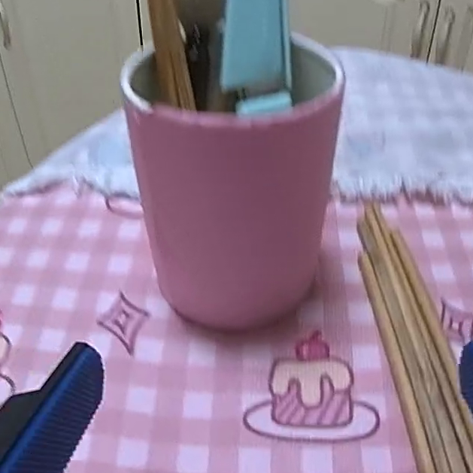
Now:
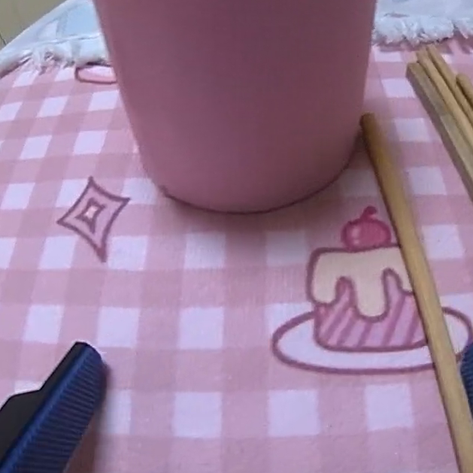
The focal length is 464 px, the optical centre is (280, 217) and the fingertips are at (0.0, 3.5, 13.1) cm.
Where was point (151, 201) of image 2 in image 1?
[166, 316]
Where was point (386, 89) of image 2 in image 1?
[340, 239]
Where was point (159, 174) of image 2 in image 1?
[173, 298]
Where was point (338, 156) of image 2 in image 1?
[297, 295]
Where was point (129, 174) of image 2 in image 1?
[149, 293]
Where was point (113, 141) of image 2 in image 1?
[138, 266]
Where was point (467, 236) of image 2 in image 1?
[383, 354]
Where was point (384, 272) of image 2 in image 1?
[322, 376]
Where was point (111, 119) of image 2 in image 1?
[136, 248]
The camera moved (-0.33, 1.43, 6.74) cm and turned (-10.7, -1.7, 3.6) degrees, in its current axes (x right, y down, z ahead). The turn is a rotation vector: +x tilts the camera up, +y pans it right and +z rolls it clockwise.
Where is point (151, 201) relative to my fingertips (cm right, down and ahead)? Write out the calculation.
Same point in image 1: (166, 316)
Lens distortion: too large to triangulate
Depth ≈ 14.6 cm
Right of the camera = (x - centre x) × depth / focal length = (151 - 280) × 14.6 / 464 = -4.1 cm
Down from the camera = (y - centre y) × depth / focal length = (201 - 217) × 14.6 / 464 = -0.5 cm
Offset = (right, down, depth) - fingertips = (-4.1, -0.5, 14.6) - (0.0, 3.5, 13.1) = (-4.1, -4.0, 1.5) cm
If I closed now, would that point be between the fingertips? no
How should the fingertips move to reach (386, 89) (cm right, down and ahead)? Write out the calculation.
Same point in image 1: (340, 239)
Lens distortion: too large to triangulate
Depth ≈ 17.7 cm
Right of the camera ≈ 4.2 cm
Down from the camera ≈ -5.1 cm
Offset = (right, down, depth) - fingertips = (4.2, -5.1, 17.7) - (0.0, 3.5, 13.1) = (4.2, -8.6, 4.6) cm
If I closed now, would that point be between the fingertips? no
